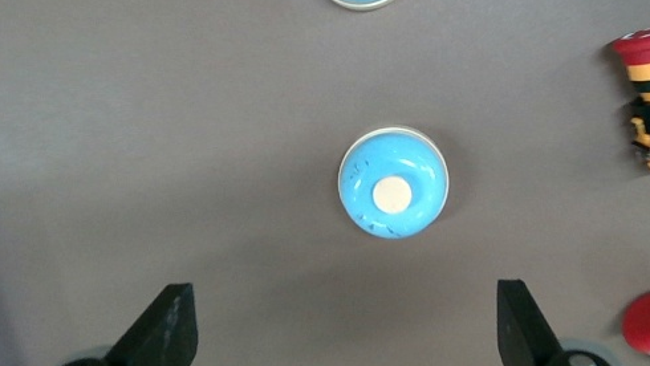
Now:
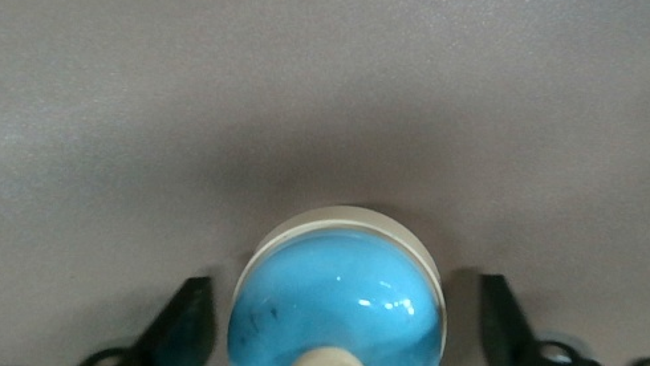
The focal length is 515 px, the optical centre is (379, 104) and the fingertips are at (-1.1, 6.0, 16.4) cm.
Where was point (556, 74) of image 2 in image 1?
[507, 58]
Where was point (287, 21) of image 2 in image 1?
[369, 28]
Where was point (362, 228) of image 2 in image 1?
[407, 133]
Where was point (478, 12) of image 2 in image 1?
[467, 25]
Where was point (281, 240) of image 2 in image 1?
[370, 135]
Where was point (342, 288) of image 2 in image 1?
[398, 155]
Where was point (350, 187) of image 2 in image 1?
[401, 114]
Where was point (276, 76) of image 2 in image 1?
[364, 56]
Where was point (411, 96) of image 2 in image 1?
[433, 68]
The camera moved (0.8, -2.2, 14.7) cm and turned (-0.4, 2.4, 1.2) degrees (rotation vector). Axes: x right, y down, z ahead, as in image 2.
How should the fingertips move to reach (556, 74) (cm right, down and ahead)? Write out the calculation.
In image 1: (507, 58)
Lens distortion: small
Without the rotation = (507, 58) rotated by (0.4, -2.4, -1.2) degrees = (483, 52)
Disparity in x = 483 − 556 = -73 px
Pixels from centre = 483 − 379 = 104 px
Depth = (focal length × move right − pixels from centre × move ahead) / disparity = (515 × 0.8 − 104 × 14.7) / (-73) = (412 − 1528.8) / (-73) = -1116.8 / (-73) = 15.3 cm
Right of the camera = (x − centre x) × depth / focal length = (556 − 379) × 15.3 / 515 = 5.3 cm
Down from the camera = (y − centre y) × depth / focal length = (74 − 104) × 15.3 / 515 = -0.9 cm
From the fingertips = (right, down, depth) − fingertips = (5.3, -0.9, 15.3) − (-1.1, 6.0, 16.4) = (6.4, -6.9, -1.1) cm
Between the fingers? no
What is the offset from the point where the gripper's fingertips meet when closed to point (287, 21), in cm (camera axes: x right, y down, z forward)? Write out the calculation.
In image 1: (369, 28)
Lens distortion: small
Without the rotation = (369, 28) rotated by (0.4, -2.4, -1.2) degrees = (346, 25)
Disparity in x = 346 − 287 = 59 px
Pixels from centre = 346 − 379 = -33 px
Depth = (focal length × move right − pixels from centre × move ahead) / disparity = (515 × 0.8 − (-33) × 14.7) / 59 = (412 − (-485.1)) / 59 = 897.1 / 59 = 15.2 cm
Right of the camera = (x − centre x) × depth / focal length = (287 − 379) × 15.2 / 515 = -2.7 cm
Down from the camera = (y − centre y) × depth / focal length = (21 − 104) × 15.2 / 515 = -2.4 cm
From the fingertips = (right, down, depth) − fingertips = (-2.7, -2.4, 15.2) − (-1.1, 6.0, 16.4) = (-1.6, -8.4, -1.2) cm
Between the fingers? no
